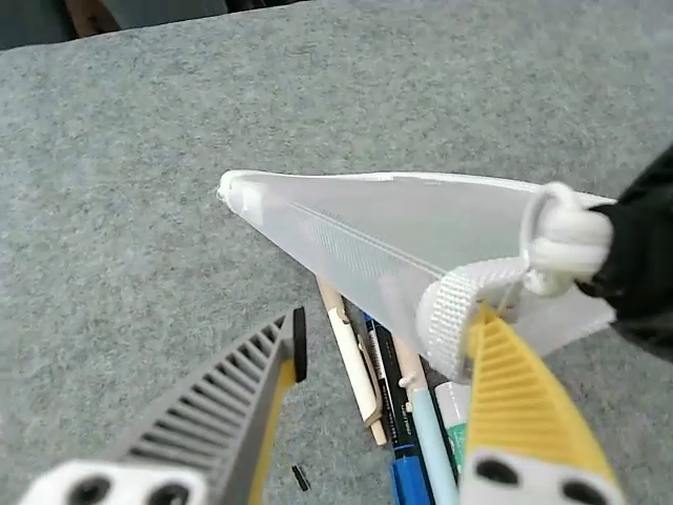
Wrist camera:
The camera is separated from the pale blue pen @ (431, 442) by 0.246 metres.
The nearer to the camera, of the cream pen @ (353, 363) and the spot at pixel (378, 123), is the cream pen @ (353, 363).
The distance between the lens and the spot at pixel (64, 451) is 0.246 metres.
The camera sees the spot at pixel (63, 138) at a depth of 0.353 metres.
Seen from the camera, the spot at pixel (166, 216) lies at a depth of 0.320 metres.
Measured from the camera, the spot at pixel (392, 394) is 0.258 metres away.
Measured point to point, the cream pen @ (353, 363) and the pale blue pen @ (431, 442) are 0.056 metres apart.
